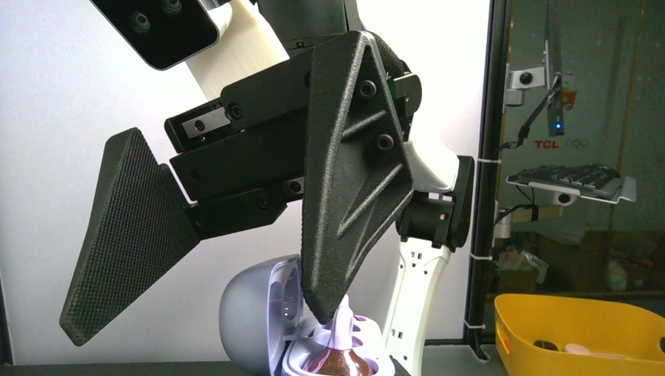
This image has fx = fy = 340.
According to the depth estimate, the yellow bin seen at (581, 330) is 0.72 metres from the camera.
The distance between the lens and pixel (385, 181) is 0.13 metres.
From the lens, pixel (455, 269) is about 0.75 metres away.
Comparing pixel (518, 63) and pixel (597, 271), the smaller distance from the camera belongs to pixel (518, 63).
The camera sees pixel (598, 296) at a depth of 2.79 metres.
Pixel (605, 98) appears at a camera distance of 2.43 metres.
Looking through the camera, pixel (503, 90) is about 0.67 metres away.
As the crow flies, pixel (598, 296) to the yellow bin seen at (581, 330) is 2.70 metres.
